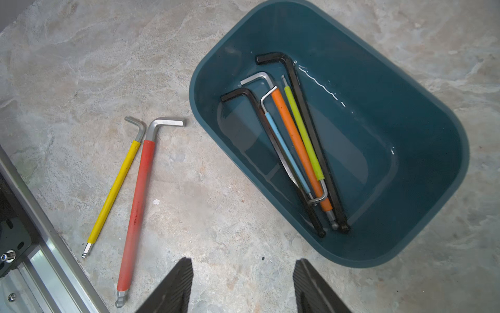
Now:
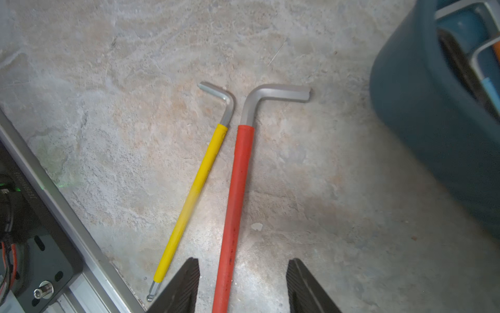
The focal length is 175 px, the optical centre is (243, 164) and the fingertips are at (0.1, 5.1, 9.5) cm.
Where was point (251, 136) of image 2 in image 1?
[152, 147]
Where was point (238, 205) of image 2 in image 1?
[142, 188]
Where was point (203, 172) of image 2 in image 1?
[123, 169]
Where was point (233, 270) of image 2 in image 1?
[140, 231]
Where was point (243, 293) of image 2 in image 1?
[146, 246]
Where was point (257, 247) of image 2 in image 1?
[155, 215]
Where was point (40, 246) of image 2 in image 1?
[10, 225]
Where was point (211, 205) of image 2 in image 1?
[129, 191]
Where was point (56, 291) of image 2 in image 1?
[17, 257]
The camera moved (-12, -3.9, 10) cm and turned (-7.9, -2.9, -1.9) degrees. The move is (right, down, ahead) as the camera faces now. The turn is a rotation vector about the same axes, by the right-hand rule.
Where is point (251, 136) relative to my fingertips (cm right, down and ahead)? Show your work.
Match in image 1: (152, 147)
Lens distortion: small
Without the rotation = (152, 147) rotated by (7.9, 2.9, 1.9) degrees = (162, 120)
Shift in x = 162 - 251 = -89 px
Pixels from centre = 162 - 243 = -81 px
Depth = (focal length · move right - pixels from centre · move ahead) / shift = (175 · (-12) - (-81) · 10) / (-89) = (-2100 - (-810)) / (-89) = -1290 / (-89) = 14.5 cm
Right of the camera = (x - centre x) · depth / focal length = (251 - 243) · 14.5 / 175 = 0.7 cm
Down from the camera = (y - centre y) · depth / focal length = (136 - 164) · 14.5 / 175 = -2.3 cm
Offset = (right, down, depth) - fingertips = (0.7, -2.3, 14.5) - (0.1, 5.1, 9.5) = (0.6, -7.4, 5.0) cm
Would the fingertips close on that exact spot? no
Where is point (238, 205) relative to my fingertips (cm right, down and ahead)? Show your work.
Match in image 1: (142, 188)
Lens distortion: small
Without the rotation = (142, 188) rotated by (7.9, 2.9, 1.9) degrees = (154, 160)
Shift in x = 154 - 238 = -84 px
Pixels from centre = 154 - 243 = -89 px
Depth = (focal length · move right - pixels from centre · move ahead) / shift = (175 · (-12) - (-89) · 10) / (-84) = (-2100 - (-890)) / (-84) = -1210 / (-84) = 14.4 cm
Right of the camera ≈ -0.4 cm
Down from the camera ≈ 3.1 cm
Offset = (right, down, depth) - fingertips = (-0.4, 3.1, 14.4) - (0.1, 5.1, 9.5) = (-0.5, -2.0, 4.9) cm
Would the fingertips close on that exact spot? no
